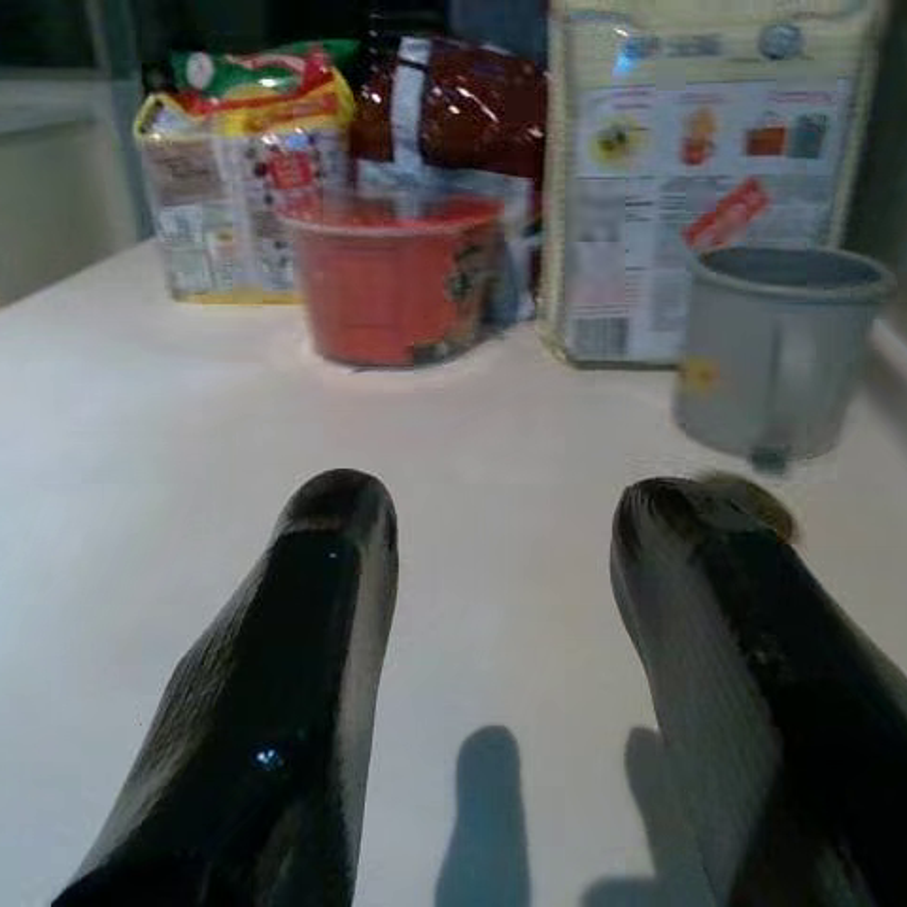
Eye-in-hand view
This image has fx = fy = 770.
Q: Left or right: which direction should I push the grey mug to widen its gap from the photo's centre line?
A: right
Q: Scanning the photo from its right edge to its left, does the centre come before or after the grey mug?
A: after
Q: Which half of the photo could be discarded by mistake without losing the printed carton seen at (715, 169), left or right?
A: left
